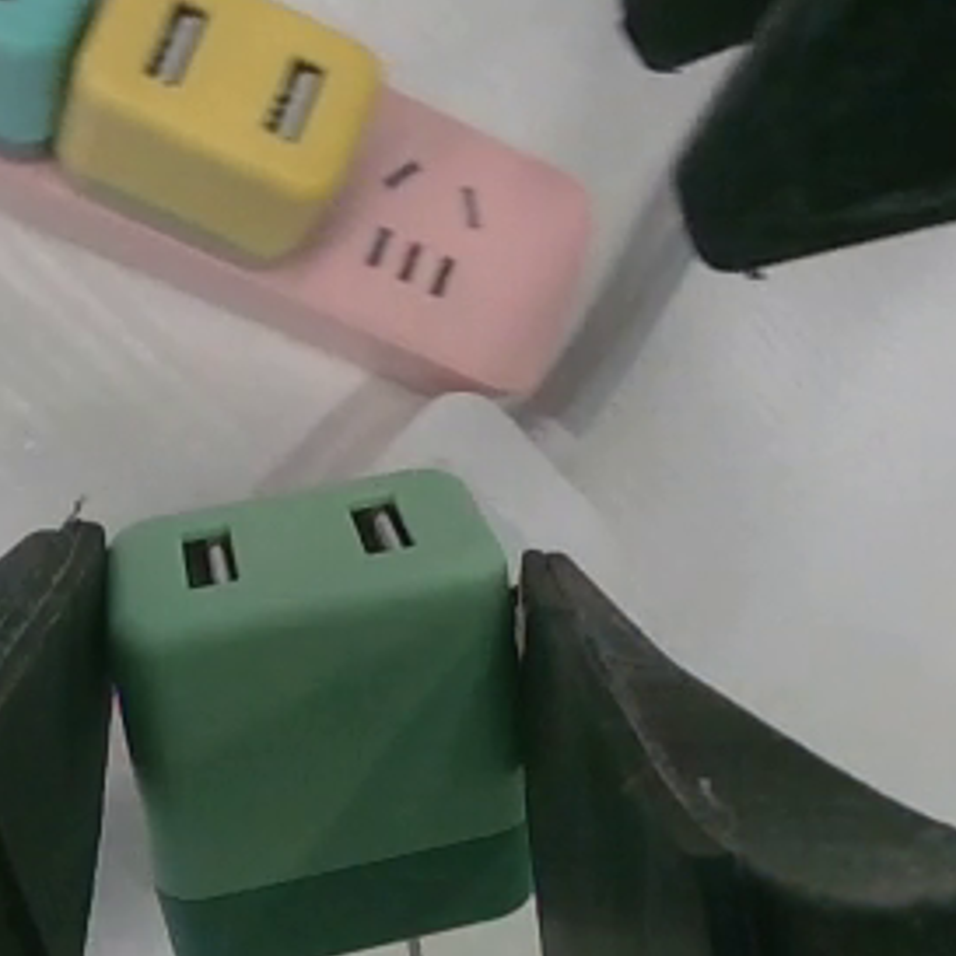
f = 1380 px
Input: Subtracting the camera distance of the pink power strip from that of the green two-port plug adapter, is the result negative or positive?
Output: Negative.
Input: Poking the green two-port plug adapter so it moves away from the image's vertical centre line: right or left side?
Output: Right.
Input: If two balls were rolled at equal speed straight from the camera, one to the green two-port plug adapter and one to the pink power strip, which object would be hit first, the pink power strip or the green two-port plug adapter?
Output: The green two-port plug adapter.
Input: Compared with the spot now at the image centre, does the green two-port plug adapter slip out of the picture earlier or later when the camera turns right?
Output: Earlier.
